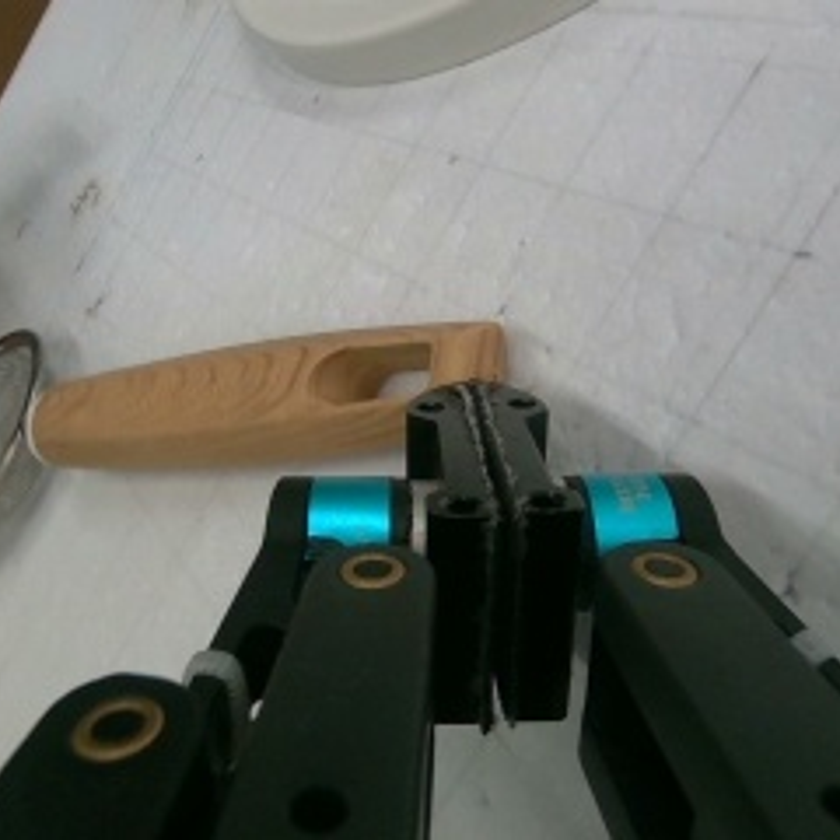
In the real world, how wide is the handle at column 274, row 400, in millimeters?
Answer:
About 19 millimeters.
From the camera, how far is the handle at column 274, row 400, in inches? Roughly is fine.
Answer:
About 5 inches.
